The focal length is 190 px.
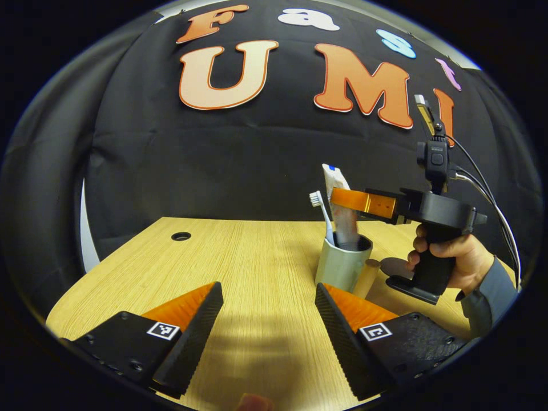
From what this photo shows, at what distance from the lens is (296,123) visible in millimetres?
482

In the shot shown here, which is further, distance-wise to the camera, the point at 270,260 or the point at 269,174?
the point at 269,174

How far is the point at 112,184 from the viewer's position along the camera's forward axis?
1.632 feet

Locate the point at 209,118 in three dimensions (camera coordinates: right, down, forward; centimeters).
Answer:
(-19.2, -29.9, 46.7)

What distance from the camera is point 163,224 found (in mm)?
536

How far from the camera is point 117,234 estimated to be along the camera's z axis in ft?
1.87

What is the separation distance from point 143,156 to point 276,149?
45.6 centimetres

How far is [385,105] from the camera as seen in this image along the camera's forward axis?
0.45m

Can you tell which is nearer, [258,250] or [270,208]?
[258,250]

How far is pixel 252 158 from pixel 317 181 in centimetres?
21.6

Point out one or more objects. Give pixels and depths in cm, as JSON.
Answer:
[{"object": "cup", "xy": [342, 267], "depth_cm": 25.1}, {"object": "toothpaste", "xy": [341, 211], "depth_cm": 26.1}, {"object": "dark round coaster", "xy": [397, 266], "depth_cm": 33.6}, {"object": "tabletop", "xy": [236, 268], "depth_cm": 34.7}]

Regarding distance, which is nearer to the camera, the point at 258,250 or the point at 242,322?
the point at 242,322

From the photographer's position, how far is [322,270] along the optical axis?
0.28 meters

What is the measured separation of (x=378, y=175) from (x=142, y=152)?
82.3cm

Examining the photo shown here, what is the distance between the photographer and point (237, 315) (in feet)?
0.74

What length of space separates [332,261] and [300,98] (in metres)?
0.49

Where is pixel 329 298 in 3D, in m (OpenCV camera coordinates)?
(0.041, 0.076, 0.112)

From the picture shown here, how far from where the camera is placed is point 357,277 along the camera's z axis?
0.25 meters
